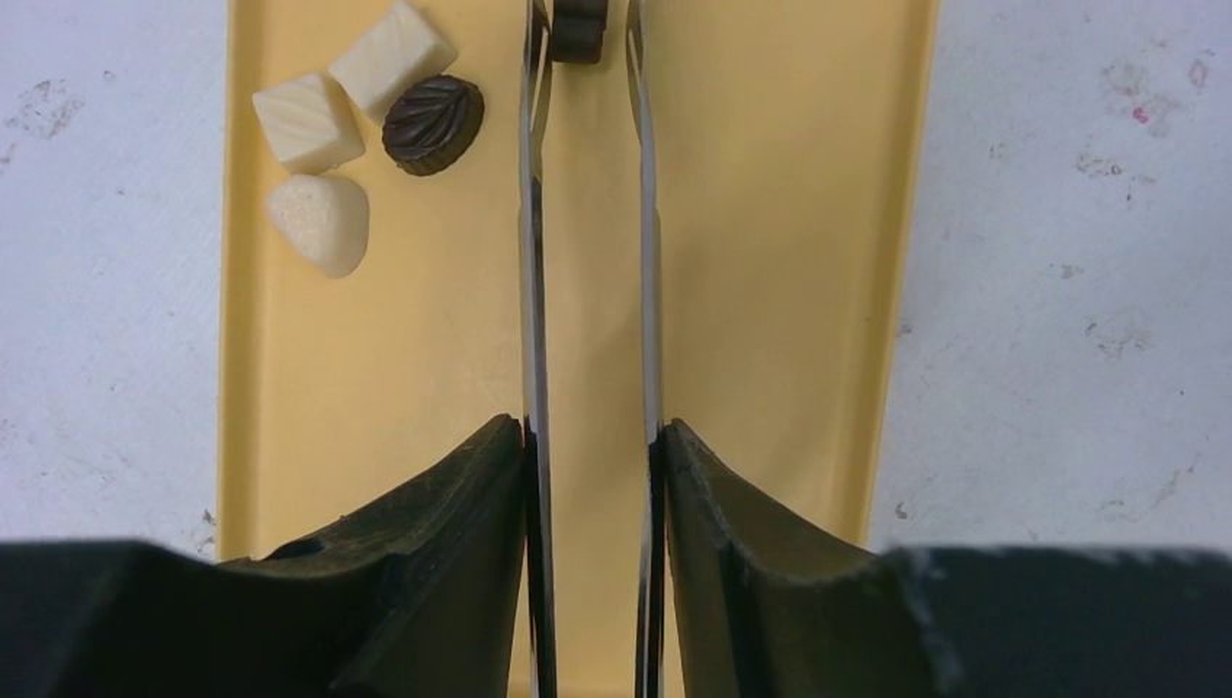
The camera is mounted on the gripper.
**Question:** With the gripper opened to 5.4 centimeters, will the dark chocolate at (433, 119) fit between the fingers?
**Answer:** Yes

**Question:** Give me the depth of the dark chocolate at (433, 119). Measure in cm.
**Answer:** About 19.6 centimeters

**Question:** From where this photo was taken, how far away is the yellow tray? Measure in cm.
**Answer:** About 21.9 centimeters

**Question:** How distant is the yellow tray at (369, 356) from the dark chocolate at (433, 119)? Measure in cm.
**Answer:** About 8.3 centimeters

